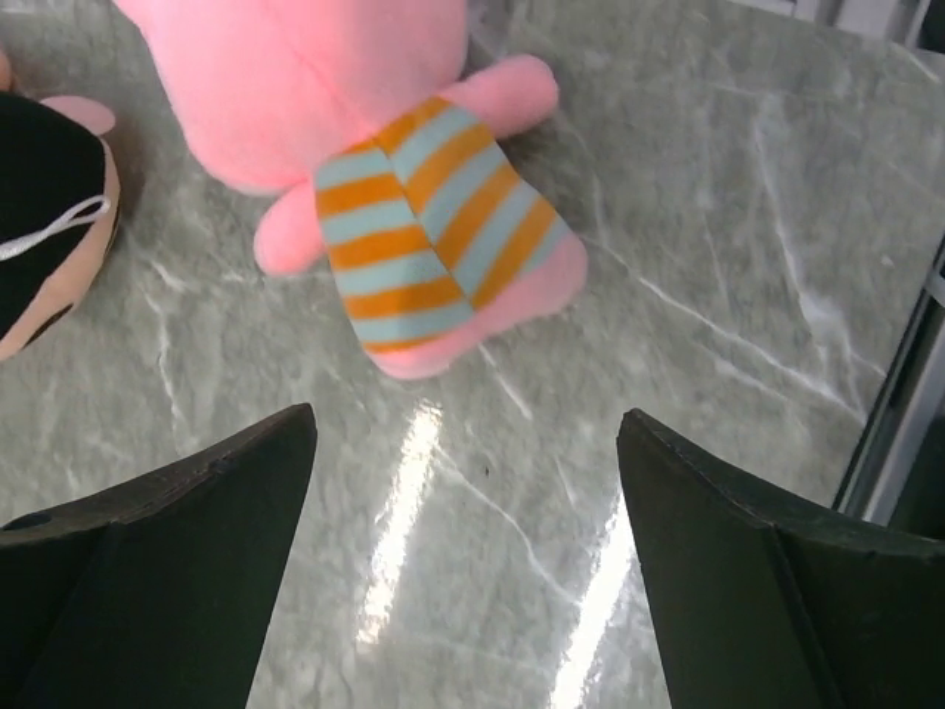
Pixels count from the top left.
**How far into the scene is the striped shirt @ [434, 225], counting from the camera? Tell me briefly.**
188 millimeters.

**Width of the striped shirt @ [434, 225] greater than 60 millimeters? Answer yes or no.**
yes

**Which one is closer to the lens, the pink doll @ [330, 104] or the animal @ [61, 191], in this image? Answer in a sentence.**
The pink doll is closer.

